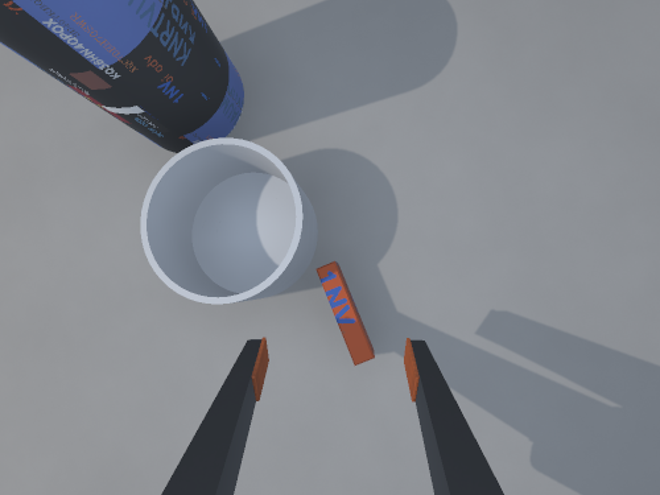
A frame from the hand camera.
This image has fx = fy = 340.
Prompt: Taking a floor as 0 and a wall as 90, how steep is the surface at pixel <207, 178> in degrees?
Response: 90°.

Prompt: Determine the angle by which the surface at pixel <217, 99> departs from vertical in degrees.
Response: 0°.

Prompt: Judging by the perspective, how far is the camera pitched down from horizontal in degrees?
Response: 81°.

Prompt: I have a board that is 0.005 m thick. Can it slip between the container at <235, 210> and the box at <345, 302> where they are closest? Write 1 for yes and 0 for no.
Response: 1

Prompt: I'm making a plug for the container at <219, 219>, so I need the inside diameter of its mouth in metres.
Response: 0.070 m.

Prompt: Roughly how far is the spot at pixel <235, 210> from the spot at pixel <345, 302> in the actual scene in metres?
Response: 0.083 m.

